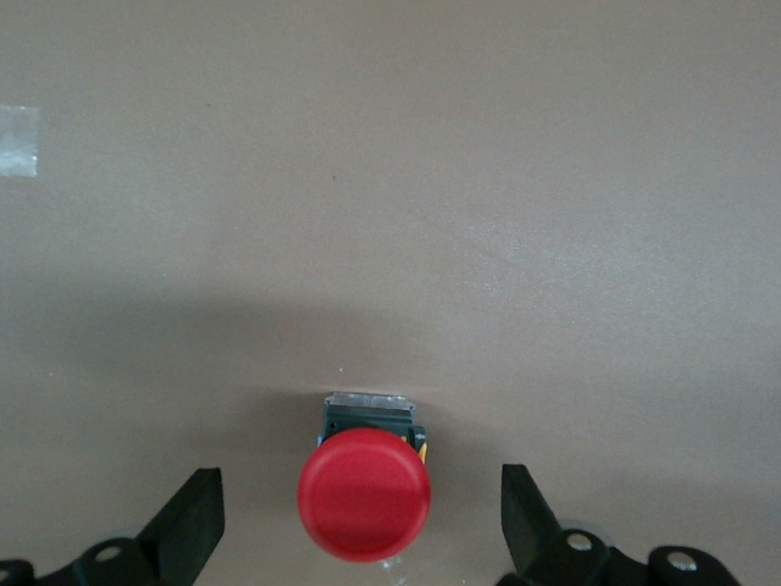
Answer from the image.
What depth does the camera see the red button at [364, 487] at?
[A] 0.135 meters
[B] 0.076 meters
[A] 0.135 meters

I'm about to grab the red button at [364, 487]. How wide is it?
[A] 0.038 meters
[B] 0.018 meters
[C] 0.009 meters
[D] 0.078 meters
[A] 0.038 meters

